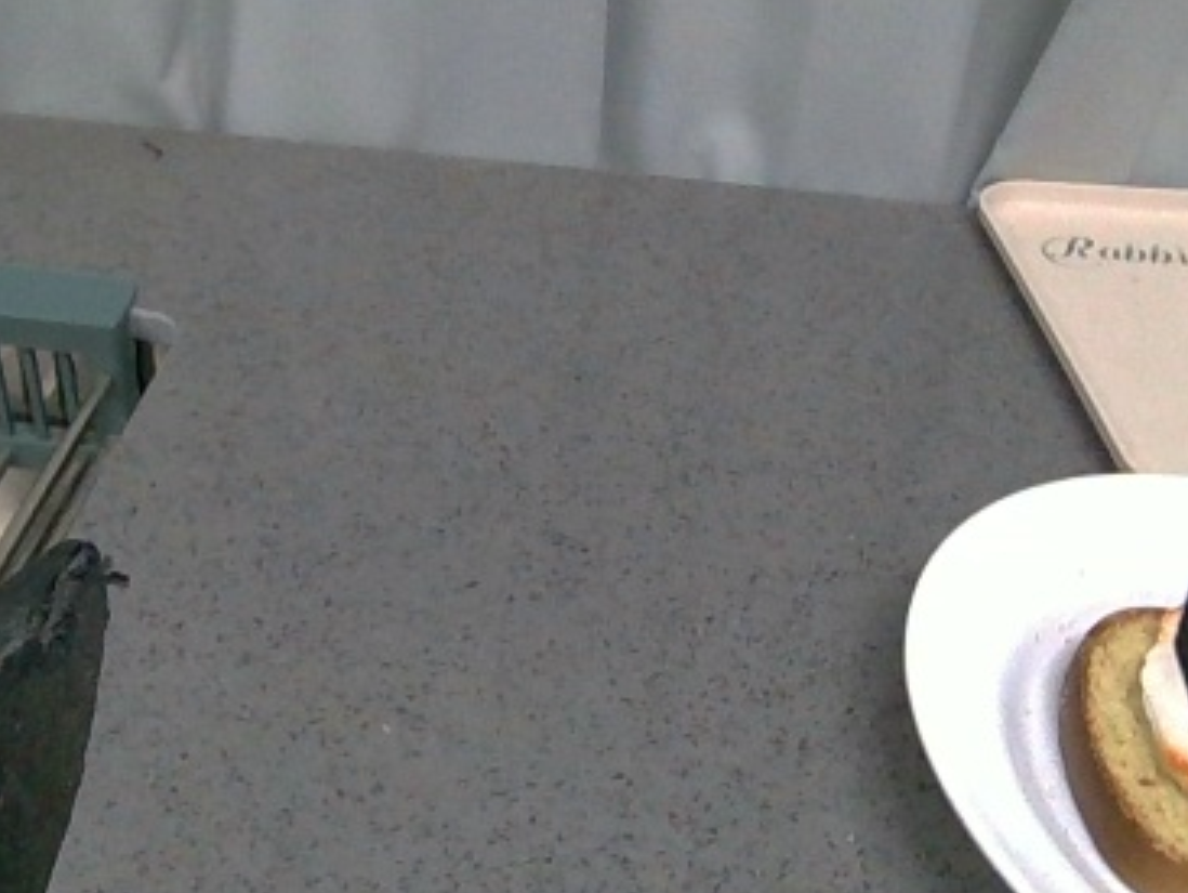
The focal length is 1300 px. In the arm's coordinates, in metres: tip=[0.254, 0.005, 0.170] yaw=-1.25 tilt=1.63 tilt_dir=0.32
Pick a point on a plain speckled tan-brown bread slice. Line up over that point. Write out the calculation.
Plain speckled tan-brown bread slice: pixel (1166, 842)
Going straight down, the gripper lands: below the picture
Error right in the picture ≈ 0.173 m
Error up in the picture ≈ 0.168 m
Picture right, in the arm's axes = (cos(yaw), sin(yaw)) = (cos(-1.25), sin(-1.25)) = (0.315, -0.949)
Picture up, in the arm's axes = (-sin(yaw), cos(yaw)) = (0.949, 0.315)
Move = error right × picture right + error up × picture up = 0.173 × (0.315, -0.949) + 0.168 × (0.949, 0.315) = (0.214, -0.111) m
Goal = tip + move = (0.254, 0.005) + (0.214, -0.111) = (0.468, -0.106) m
Distance to move = √(0.214² + (-0.111)²) = 0.241 m
Lined up before the move (within 0.02 m)? 0.241 ≥ 0.02, so no
